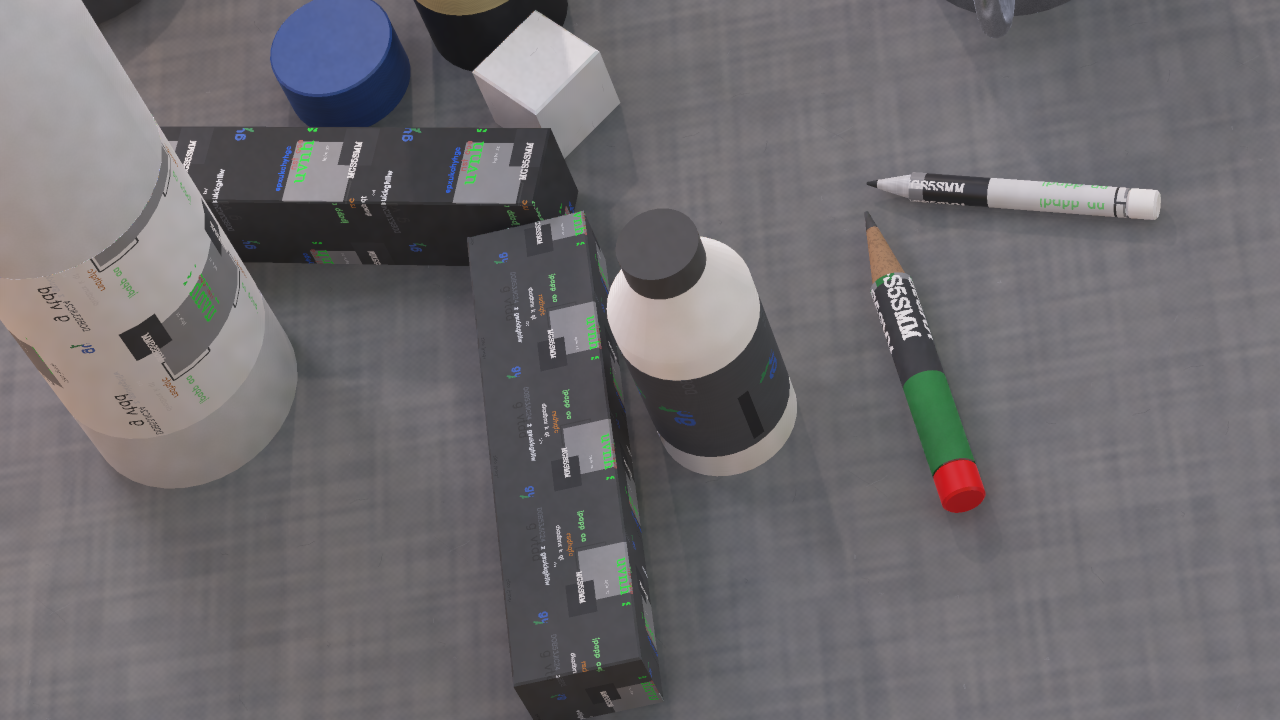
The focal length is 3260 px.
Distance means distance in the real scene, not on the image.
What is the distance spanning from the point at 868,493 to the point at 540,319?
142mm

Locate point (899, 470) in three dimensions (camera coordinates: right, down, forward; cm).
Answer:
(9.7, 4.1, 121.4)

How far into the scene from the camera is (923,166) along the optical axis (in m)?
1.282

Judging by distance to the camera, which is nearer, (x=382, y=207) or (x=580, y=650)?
(x=580, y=650)

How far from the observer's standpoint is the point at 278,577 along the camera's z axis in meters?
1.253

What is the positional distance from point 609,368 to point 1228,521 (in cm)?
23.9

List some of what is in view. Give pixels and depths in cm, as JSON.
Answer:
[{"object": "cylinder", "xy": [340, 63], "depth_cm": 134.2}, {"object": "marker", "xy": [922, 378], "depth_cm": 121.3}]

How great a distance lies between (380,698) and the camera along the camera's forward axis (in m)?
1.215

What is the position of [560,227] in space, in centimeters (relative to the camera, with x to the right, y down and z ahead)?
(-3.1, -5.1, 126.2)

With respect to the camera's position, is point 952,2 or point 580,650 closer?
point 580,650

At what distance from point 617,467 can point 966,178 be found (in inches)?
7.24

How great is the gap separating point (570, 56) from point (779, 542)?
0.226m

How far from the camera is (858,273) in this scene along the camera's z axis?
4.145ft

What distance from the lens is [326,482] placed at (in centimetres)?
127.0

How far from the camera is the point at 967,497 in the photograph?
1189mm

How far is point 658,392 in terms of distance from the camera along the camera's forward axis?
3.887 ft

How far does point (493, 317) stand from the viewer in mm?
1247

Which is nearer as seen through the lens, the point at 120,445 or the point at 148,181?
the point at 148,181
